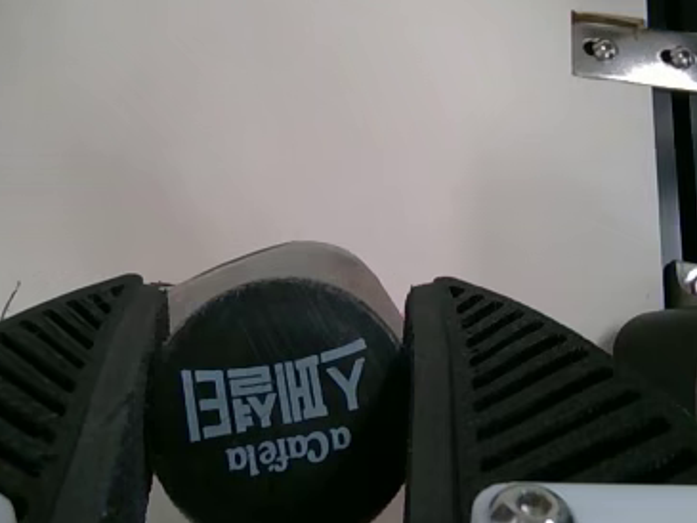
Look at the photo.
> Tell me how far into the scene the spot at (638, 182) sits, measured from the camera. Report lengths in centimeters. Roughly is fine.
34 centimeters
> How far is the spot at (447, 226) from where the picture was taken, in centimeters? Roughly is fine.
33 centimeters
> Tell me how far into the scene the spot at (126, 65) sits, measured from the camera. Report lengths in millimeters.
339 millimeters
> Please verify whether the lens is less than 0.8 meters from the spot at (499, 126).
yes
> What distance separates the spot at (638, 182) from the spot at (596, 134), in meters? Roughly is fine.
0.03 meters
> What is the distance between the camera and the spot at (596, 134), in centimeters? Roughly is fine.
34 centimeters
